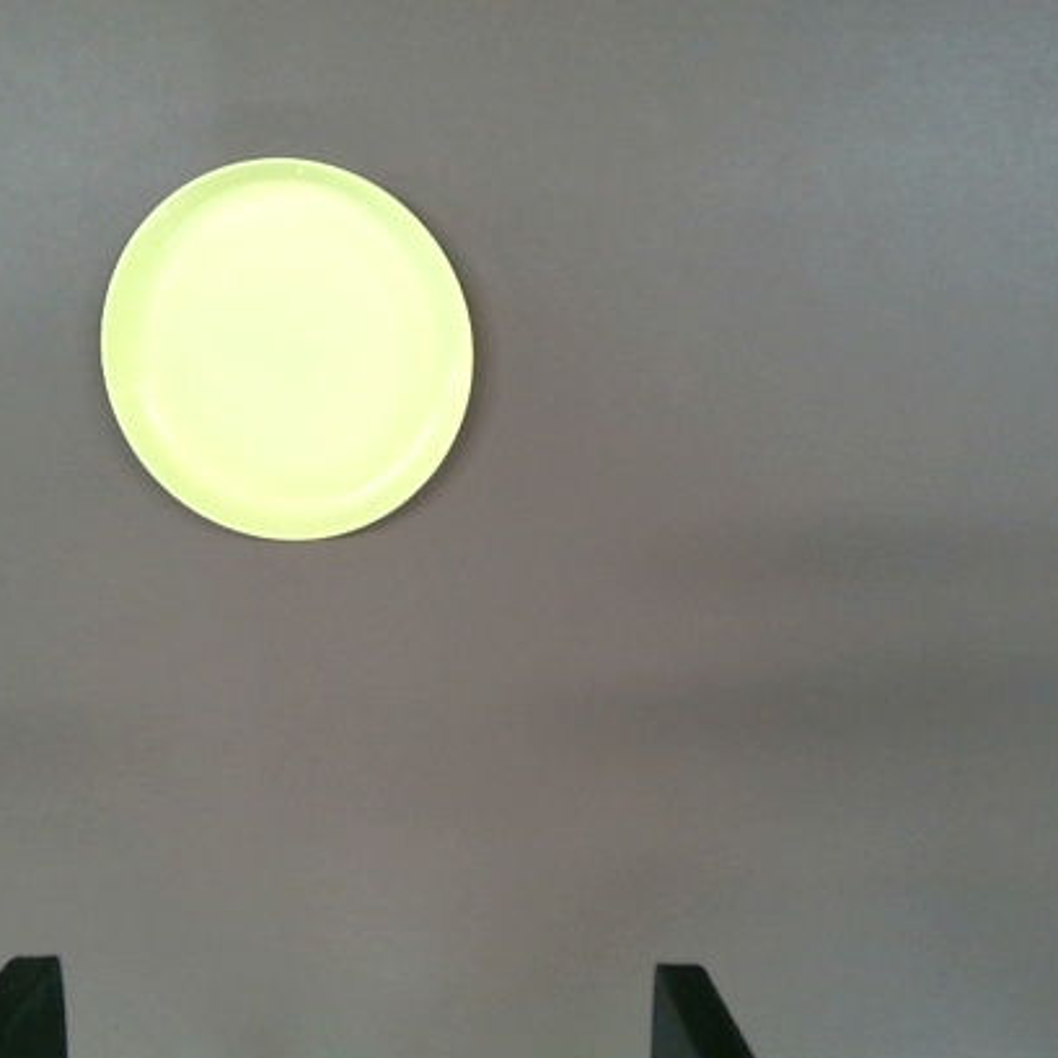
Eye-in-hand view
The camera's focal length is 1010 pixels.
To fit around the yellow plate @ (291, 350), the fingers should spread 187 mm.
